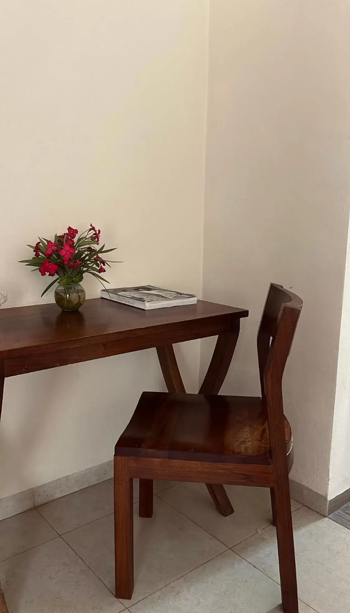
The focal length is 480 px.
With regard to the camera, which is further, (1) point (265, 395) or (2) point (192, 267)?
(2) point (192, 267)

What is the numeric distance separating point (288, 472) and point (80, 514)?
831 mm

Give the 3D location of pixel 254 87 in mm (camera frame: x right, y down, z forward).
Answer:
(296, -815, 1793)

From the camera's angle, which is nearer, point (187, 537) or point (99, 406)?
point (187, 537)

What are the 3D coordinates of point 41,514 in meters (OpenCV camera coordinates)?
(-0.47, 0.73, 1.69)

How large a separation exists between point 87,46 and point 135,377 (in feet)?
3.98

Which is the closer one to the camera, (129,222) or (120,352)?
(120,352)

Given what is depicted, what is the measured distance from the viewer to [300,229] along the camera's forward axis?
1.69 metres

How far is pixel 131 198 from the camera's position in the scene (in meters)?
1.80

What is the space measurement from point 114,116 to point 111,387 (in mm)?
1007

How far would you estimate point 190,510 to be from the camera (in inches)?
68.1

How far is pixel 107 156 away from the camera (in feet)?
5.64

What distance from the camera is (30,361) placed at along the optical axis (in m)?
1.18

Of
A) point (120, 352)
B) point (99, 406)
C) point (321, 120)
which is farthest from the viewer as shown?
point (99, 406)

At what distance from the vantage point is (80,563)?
146 centimetres

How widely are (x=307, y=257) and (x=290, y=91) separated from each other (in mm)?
575

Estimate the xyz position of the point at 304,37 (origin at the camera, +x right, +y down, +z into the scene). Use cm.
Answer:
(43, -89, 159)

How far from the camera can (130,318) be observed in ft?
4.75

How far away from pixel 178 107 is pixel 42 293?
3.01ft

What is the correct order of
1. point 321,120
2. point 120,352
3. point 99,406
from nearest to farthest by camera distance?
point 120,352 → point 321,120 → point 99,406

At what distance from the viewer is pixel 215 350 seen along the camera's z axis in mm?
1658

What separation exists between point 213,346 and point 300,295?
53cm

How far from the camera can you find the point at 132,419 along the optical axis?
140 centimetres
